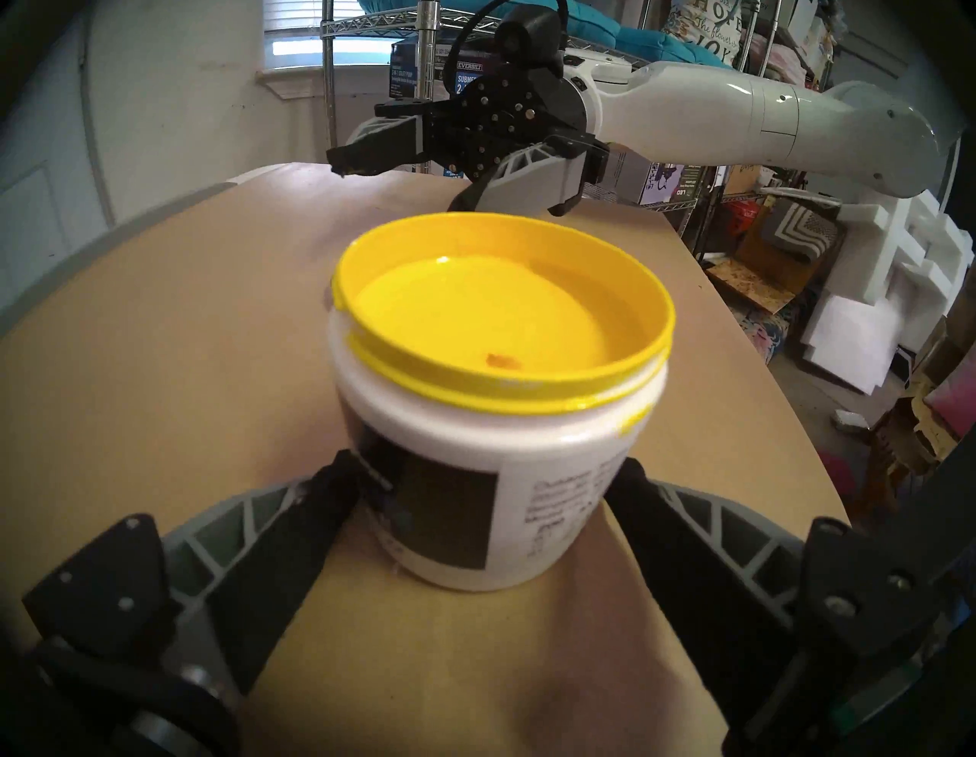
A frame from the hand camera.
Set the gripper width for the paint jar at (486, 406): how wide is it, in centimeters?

5.5

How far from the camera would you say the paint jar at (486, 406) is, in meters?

0.055

